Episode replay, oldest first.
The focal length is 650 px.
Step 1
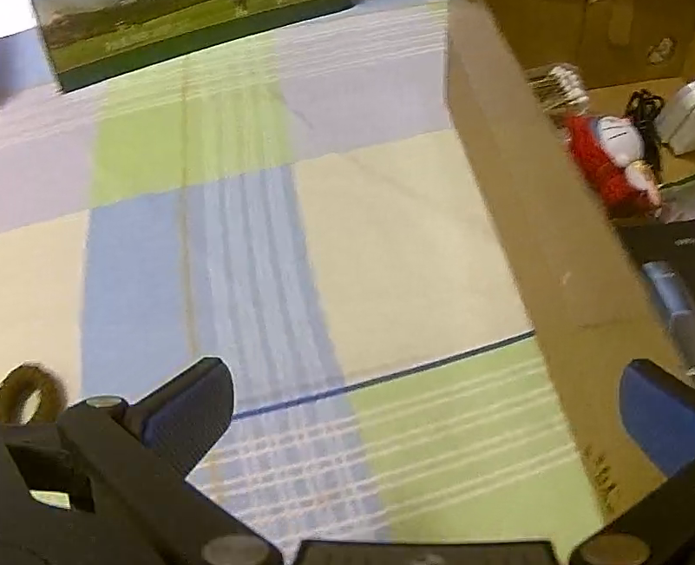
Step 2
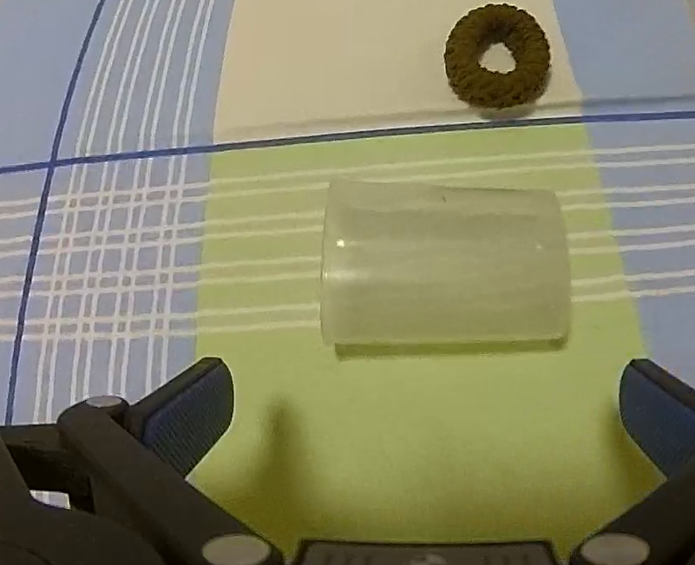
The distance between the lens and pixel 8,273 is 229mm.
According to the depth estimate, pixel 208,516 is 72mm from the camera.
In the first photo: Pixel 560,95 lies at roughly 420mm from the camera.
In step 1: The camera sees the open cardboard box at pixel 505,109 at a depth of 311mm.
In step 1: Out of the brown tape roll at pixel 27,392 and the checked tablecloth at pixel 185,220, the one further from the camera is the checked tablecloth.
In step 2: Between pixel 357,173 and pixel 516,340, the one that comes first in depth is pixel 516,340.
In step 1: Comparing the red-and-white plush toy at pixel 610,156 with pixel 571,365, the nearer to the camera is pixel 571,365.
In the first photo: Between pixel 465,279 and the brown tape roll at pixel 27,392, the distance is 261mm.
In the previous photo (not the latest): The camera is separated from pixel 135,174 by 435mm.
